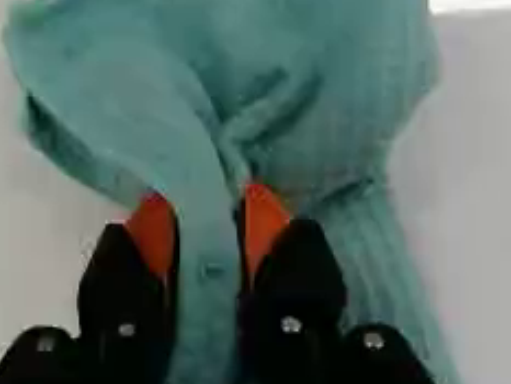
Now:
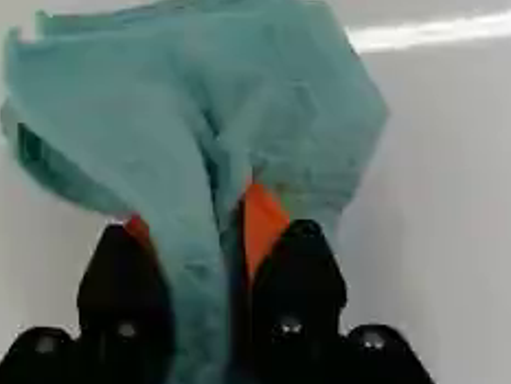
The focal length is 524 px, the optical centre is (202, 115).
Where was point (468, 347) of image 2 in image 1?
out of view
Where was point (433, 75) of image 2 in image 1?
out of view
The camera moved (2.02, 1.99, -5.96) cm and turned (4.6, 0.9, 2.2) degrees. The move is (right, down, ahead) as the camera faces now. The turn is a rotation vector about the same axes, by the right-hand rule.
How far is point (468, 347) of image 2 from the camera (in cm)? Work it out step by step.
Match in image 1: out of view, so can't triangulate
Depth ≈ 24.3 cm
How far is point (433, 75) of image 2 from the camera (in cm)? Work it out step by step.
Match in image 1: out of view, so can't triangulate
Depth ≈ 28.6 cm
